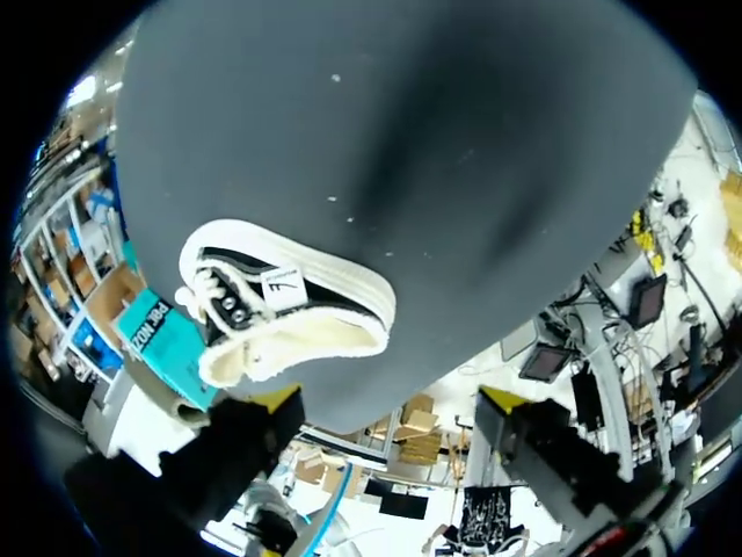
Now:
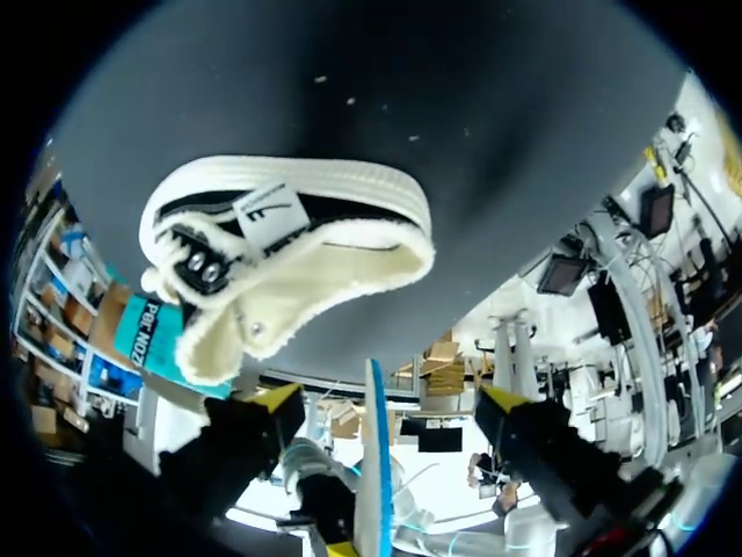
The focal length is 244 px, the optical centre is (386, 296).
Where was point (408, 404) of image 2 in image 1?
[376, 463]
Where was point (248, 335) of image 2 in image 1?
[249, 362]
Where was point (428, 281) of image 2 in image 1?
[394, 355]
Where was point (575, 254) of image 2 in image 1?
[560, 343]
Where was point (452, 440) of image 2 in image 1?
[416, 508]
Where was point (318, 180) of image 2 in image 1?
[319, 271]
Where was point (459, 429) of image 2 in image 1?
[425, 499]
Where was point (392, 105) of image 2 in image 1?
[378, 228]
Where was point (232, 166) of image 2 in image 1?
[264, 239]
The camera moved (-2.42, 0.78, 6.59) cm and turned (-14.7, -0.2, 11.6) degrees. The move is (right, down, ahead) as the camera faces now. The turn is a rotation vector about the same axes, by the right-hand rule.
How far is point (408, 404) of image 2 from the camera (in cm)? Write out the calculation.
Same point in image 1: (376, 463)
Lens distortion: too large to triangulate
Estimated depth: about 140.7 cm
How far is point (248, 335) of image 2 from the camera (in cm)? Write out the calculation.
Same point in image 1: (249, 362)
Lens distortion: too large to triangulate
Estimated depth: about 15.6 cm
